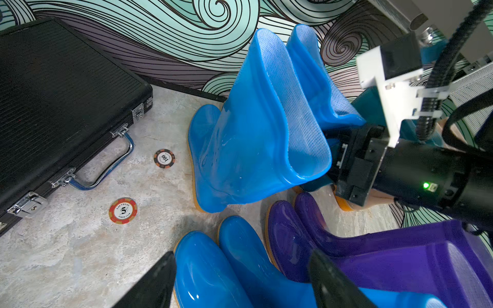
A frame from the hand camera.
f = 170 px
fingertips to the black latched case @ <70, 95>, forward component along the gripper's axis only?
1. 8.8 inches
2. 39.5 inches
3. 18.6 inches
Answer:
1.
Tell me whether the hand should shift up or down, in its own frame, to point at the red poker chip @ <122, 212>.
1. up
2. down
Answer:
2.
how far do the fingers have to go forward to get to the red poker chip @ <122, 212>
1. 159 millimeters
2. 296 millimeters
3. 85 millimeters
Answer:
1.
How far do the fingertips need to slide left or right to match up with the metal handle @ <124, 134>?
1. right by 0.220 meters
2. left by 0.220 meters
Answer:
2.
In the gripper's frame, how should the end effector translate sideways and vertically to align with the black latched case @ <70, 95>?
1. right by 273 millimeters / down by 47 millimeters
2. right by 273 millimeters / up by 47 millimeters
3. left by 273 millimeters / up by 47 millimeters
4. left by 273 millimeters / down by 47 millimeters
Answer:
3.
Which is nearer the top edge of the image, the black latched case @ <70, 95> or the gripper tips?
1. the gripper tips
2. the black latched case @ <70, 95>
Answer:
2.
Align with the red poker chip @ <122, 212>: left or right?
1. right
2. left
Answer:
2.
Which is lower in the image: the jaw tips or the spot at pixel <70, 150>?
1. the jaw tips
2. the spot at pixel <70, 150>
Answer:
1.
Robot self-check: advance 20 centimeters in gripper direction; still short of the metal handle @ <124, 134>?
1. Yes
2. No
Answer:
1.
